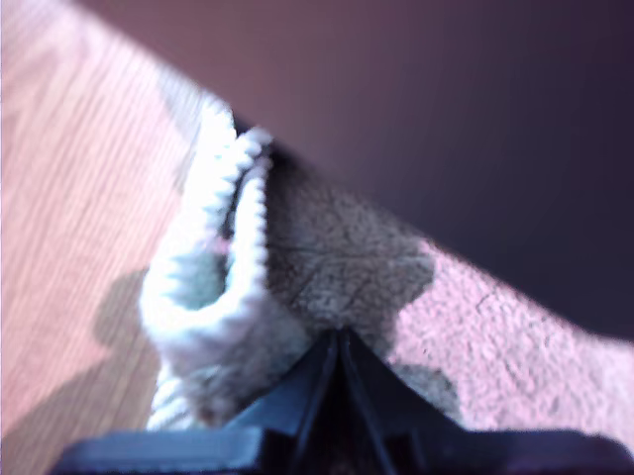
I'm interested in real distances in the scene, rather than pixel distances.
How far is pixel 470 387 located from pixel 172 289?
7.9 centimetres

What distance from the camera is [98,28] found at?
0.198 meters

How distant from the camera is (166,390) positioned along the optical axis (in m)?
0.115

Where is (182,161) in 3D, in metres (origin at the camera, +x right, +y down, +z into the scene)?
(-0.053, -0.031, 0.170)

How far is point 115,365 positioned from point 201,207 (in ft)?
0.204

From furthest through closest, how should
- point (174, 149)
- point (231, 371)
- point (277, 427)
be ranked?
point (174, 149)
point (231, 371)
point (277, 427)

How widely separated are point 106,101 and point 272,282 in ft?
0.362

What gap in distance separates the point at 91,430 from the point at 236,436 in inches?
4.13

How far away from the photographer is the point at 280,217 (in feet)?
0.481

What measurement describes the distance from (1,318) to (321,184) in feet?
0.384

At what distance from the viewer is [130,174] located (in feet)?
0.557

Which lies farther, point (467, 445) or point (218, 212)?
point (218, 212)

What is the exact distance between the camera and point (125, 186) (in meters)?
0.168

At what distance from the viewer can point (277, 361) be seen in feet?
0.384

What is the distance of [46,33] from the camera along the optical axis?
0.654ft

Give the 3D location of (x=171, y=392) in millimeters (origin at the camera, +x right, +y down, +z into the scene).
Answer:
(-38, 38, 113)

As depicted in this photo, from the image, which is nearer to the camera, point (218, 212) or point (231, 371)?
point (231, 371)

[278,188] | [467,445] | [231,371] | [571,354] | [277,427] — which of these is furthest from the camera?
[278,188]

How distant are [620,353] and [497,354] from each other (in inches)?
1.58

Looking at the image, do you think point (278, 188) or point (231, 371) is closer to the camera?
point (231, 371)

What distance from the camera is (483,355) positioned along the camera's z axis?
0.121 m

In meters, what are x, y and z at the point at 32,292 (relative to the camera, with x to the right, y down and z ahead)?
(-0.100, 0.017, 0.155)

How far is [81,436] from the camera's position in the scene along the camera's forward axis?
13.7 cm
